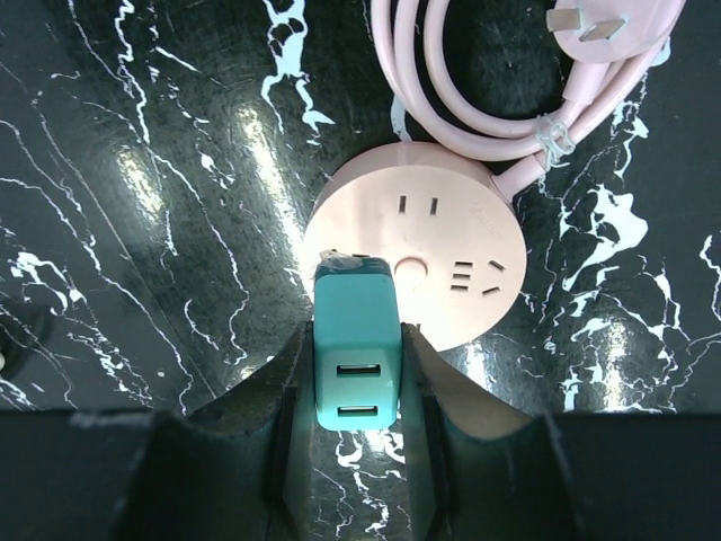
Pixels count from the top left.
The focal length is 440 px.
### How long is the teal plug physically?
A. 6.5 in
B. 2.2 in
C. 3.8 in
B.

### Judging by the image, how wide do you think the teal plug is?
1.0 in

